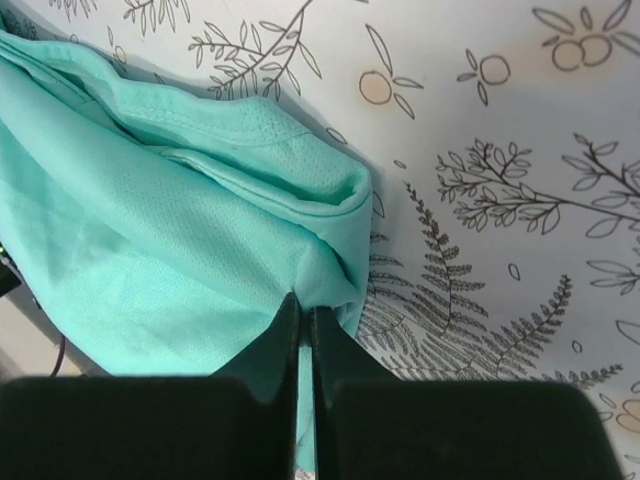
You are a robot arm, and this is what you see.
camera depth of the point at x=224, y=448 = 3.2 cm
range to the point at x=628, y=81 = 7.3 cm
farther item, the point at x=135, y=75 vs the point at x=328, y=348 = the point at x=135, y=75
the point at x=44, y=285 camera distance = 21.1 cm
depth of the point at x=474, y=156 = 9.7 cm
